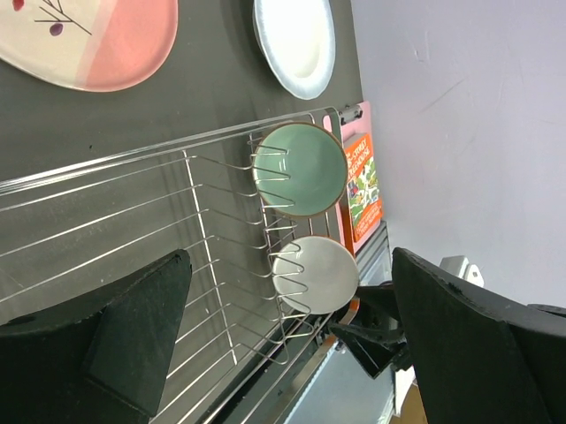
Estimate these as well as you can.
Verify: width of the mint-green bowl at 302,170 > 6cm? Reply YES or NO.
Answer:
YES
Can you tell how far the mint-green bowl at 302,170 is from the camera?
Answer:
approx. 43.3cm
